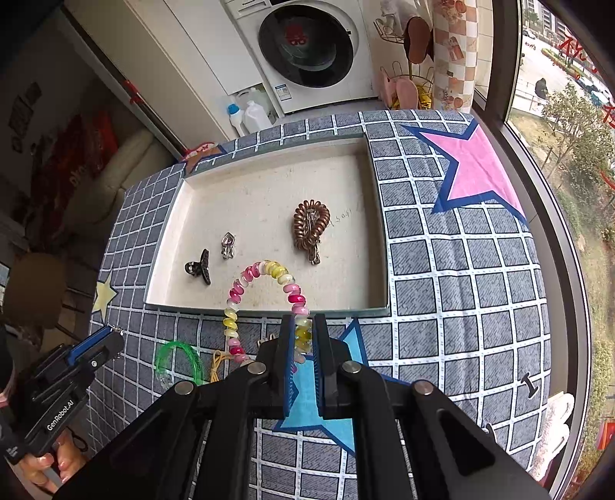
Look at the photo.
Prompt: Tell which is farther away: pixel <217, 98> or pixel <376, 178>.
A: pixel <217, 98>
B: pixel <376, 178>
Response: A

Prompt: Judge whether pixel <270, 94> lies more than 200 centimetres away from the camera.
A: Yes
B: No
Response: B

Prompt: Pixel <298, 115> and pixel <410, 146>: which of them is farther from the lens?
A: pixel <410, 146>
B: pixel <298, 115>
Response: B

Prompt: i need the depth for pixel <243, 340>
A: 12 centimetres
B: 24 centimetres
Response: B

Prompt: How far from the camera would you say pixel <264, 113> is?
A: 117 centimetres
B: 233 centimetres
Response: A

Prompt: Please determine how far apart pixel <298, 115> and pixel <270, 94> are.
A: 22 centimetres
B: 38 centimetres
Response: A

